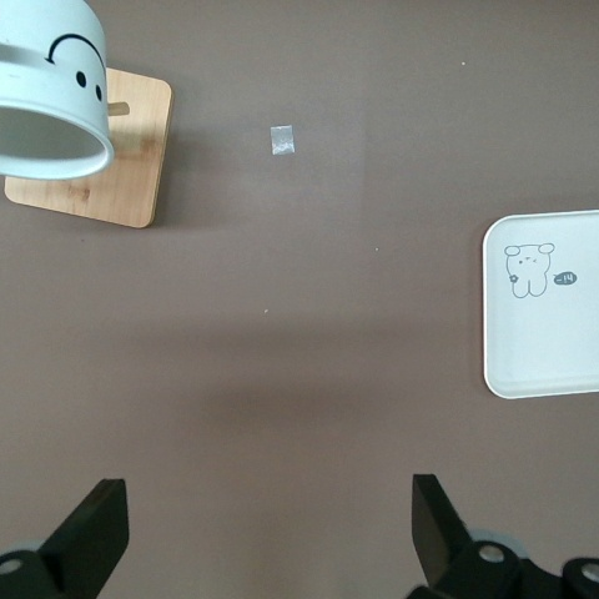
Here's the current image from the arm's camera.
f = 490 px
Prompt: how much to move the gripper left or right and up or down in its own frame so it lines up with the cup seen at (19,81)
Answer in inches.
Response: 5.2 inches to the left; 6.6 inches up.

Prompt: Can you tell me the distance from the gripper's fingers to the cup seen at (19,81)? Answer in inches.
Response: 9.2 inches.

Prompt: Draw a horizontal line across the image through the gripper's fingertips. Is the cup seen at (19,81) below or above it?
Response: Above.

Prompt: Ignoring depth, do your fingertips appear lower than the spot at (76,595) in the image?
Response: No.

